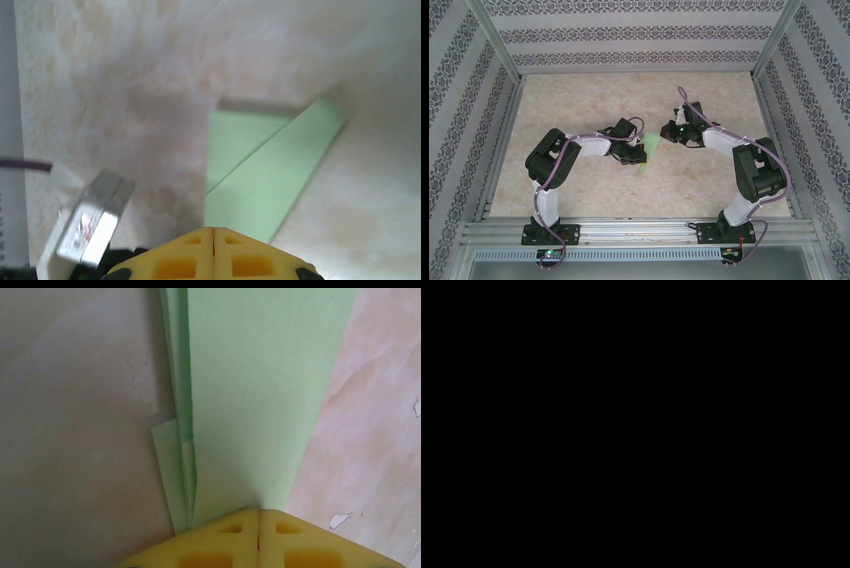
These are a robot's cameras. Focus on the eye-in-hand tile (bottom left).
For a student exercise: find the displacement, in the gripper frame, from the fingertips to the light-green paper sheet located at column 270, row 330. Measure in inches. right: 0.1; up: 1.9; forward: 0.3
